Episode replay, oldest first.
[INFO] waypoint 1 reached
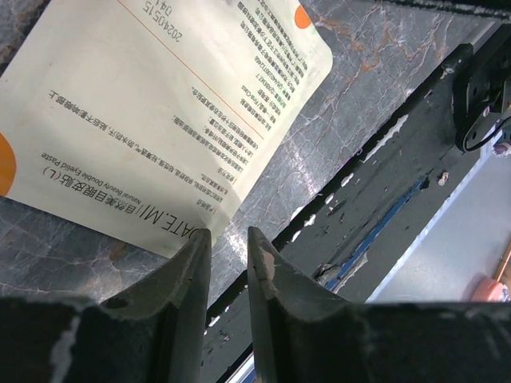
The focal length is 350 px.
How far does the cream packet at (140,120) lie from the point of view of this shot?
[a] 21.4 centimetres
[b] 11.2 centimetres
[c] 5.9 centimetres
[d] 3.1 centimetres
[b] 11.2 centimetres
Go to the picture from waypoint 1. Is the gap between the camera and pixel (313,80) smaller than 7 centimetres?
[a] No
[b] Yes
[a] No
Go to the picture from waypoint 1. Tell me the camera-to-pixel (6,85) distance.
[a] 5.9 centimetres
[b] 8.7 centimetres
[b] 8.7 centimetres
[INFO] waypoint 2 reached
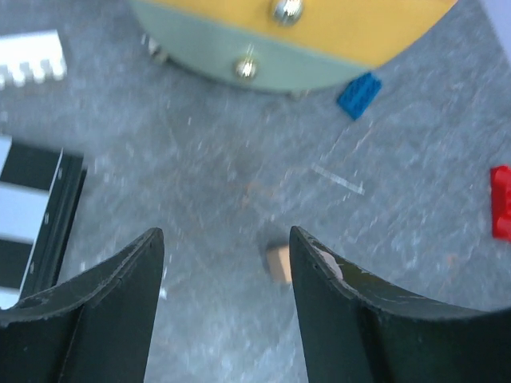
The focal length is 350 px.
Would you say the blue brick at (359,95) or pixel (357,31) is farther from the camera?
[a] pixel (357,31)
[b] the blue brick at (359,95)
[b] the blue brick at (359,95)
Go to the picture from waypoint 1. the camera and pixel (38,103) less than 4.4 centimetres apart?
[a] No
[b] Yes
[a] No
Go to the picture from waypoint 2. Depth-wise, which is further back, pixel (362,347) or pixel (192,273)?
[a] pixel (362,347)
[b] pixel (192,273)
[b] pixel (192,273)
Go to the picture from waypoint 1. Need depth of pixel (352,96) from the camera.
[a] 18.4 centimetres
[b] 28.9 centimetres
[a] 18.4 centimetres
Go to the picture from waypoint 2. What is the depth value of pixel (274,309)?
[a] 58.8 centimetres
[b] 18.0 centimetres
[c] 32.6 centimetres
[c] 32.6 centimetres
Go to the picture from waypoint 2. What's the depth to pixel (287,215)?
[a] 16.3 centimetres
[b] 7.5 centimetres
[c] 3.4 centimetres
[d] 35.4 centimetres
[d] 35.4 centimetres
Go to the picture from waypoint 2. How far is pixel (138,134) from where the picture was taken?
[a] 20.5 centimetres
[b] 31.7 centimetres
[b] 31.7 centimetres
